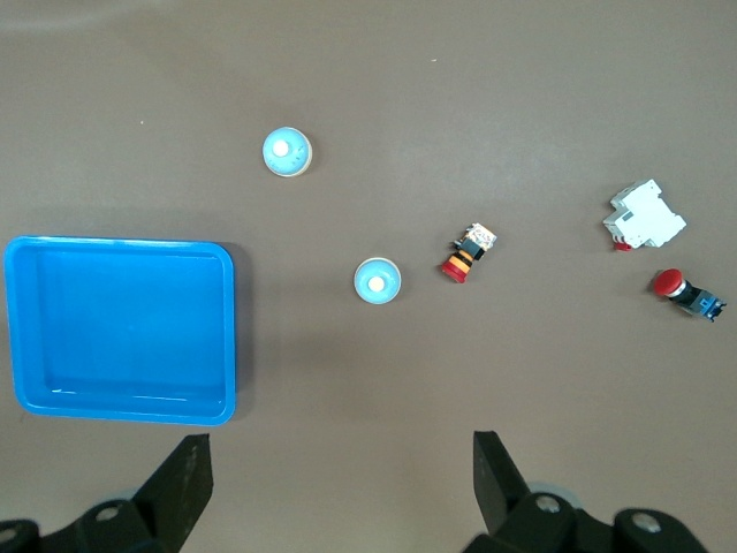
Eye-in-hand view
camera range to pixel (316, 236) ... 62 cm
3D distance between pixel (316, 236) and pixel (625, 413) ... 50 cm
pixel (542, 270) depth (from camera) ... 60 cm
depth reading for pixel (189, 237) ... 63 cm
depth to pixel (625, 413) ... 62 cm
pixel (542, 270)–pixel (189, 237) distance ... 49 cm
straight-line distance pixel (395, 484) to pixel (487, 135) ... 52 cm
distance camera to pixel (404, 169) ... 60 cm
